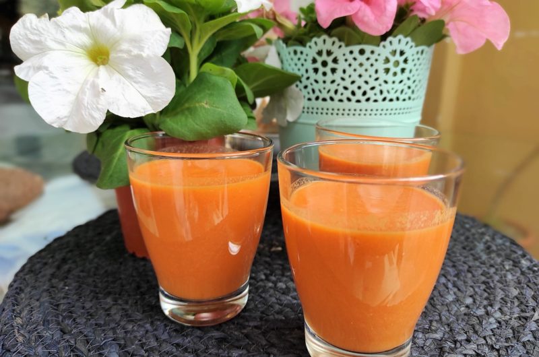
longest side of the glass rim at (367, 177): 86 mm
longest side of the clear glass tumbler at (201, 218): 101 mm
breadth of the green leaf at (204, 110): 34 mm
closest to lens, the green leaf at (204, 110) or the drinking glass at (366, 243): The drinking glass
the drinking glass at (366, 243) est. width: 78 mm
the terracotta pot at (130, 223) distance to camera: 424 mm
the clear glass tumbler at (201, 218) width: 69 mm
